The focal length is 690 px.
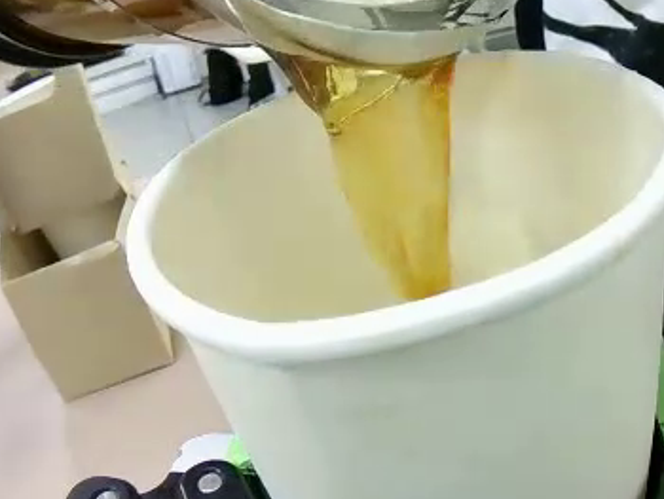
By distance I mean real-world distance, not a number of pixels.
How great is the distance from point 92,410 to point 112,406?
14 mm

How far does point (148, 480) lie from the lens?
340mm

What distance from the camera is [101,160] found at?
18.19 inches

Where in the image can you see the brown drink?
(408, 179)

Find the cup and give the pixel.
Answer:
[444, 350]

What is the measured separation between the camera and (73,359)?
41.4 cm

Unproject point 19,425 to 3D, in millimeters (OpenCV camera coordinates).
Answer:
(-204, 116, 411)

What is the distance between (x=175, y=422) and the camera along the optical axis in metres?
0.38

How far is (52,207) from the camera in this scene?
46.2 cm

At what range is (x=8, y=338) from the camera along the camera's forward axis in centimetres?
52.2

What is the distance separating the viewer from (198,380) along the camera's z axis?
41.3 cm

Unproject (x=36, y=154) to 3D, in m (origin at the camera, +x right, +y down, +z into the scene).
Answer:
(-0.202, -0.060, 0.441)

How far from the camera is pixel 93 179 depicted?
0.47 metres
